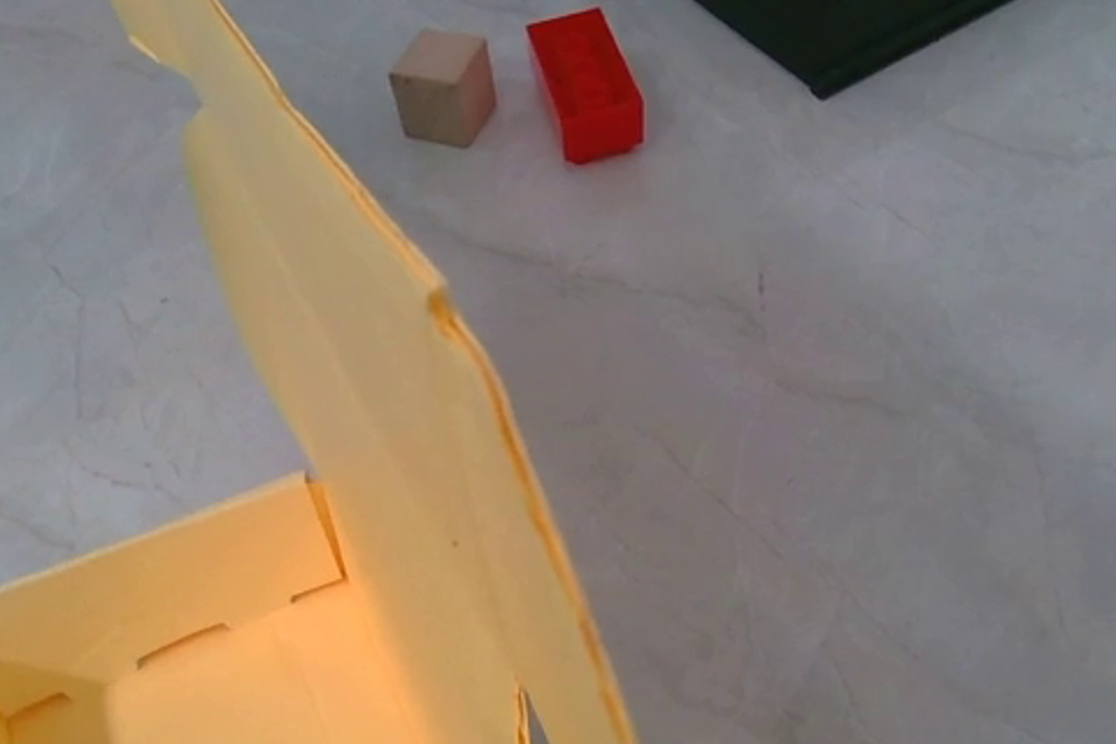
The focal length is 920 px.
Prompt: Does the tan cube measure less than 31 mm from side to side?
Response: No.

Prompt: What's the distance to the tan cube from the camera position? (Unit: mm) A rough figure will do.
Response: 350 mm.

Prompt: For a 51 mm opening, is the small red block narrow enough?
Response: Yes.

